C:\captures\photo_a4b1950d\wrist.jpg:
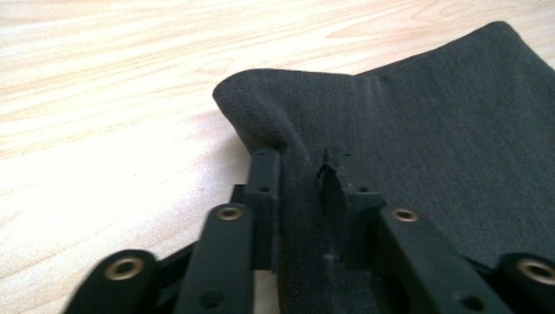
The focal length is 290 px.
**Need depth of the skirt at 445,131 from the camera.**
roughly 5.5 inches

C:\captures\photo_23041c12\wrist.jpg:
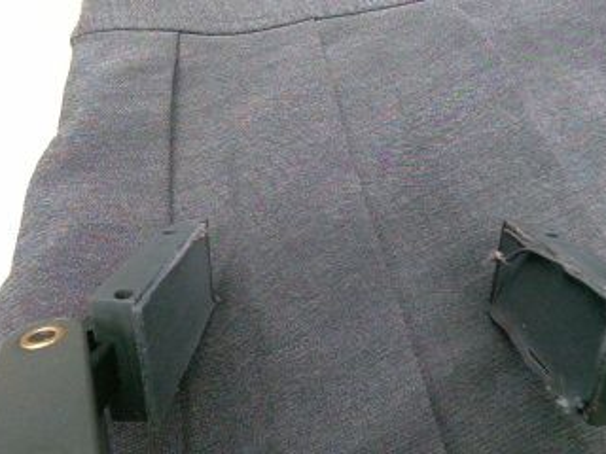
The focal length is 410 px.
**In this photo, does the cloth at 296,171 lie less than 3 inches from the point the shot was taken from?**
no

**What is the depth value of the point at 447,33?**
roughly 6.0 inches

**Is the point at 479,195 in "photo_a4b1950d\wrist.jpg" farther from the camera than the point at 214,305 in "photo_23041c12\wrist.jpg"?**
yes

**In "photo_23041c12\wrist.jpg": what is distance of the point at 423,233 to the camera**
roughly 4.4 inches

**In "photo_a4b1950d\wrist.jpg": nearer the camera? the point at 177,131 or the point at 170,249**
the point at 170,249

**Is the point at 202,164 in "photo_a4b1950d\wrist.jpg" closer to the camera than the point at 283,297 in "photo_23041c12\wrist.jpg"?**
no

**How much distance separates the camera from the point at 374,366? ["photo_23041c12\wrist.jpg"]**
roughly 3.8 inches

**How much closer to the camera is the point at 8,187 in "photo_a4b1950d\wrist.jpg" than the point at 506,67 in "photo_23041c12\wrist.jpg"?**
1.2 inches

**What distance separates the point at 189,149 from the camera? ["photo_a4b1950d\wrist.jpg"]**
roughly 5.2 inches

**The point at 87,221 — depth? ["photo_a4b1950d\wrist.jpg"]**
roughly 4.4 inches

